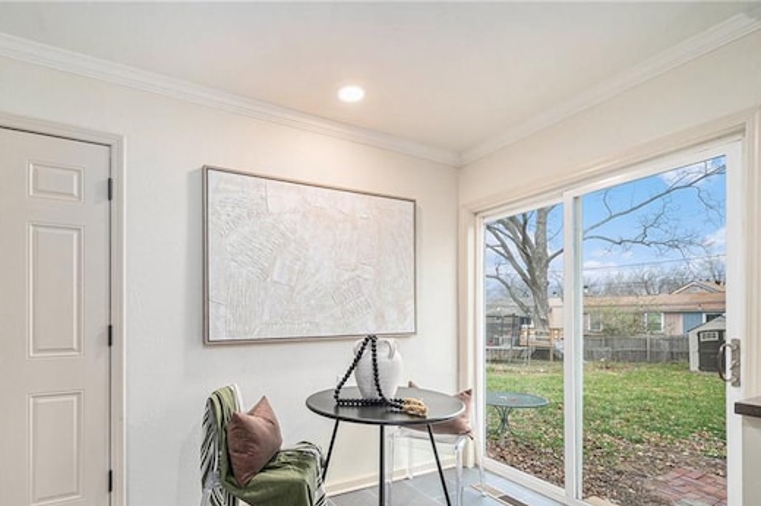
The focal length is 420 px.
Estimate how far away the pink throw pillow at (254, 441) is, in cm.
183.3
